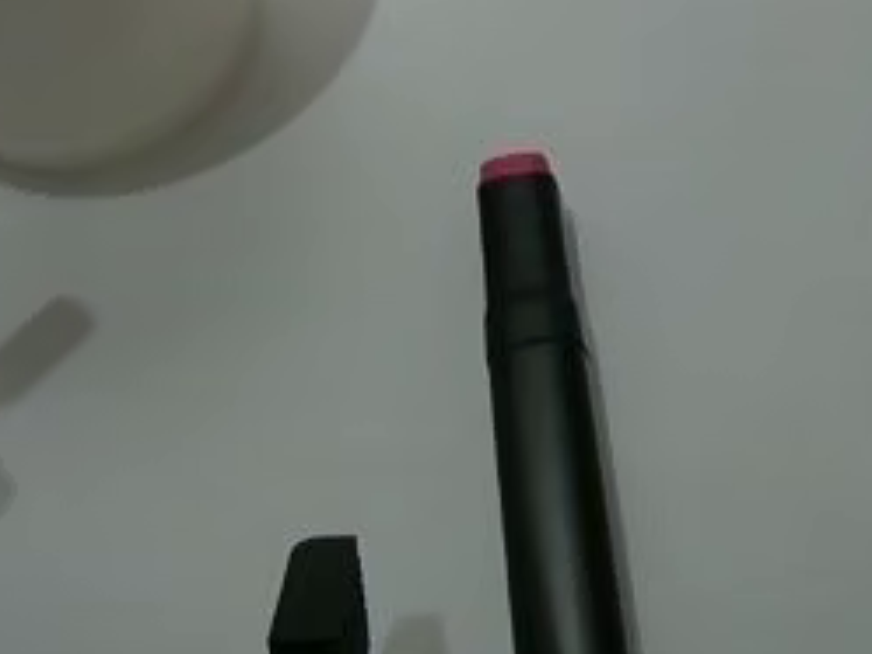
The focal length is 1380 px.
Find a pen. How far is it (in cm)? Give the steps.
Pixel: (555, 480)
Edges: (503, 511), (614, 500)
Size in the image = sqrt((614 - 503)^2 + (511 - 500)^2) = 112 px
Real size: about 1.6 cm
Distance from the camera = focal length * real size / size in the image = 1380 * 1.6 / 112 = 19.7 cm
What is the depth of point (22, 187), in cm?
26.0
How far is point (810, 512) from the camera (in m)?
0.217
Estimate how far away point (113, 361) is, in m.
0.240
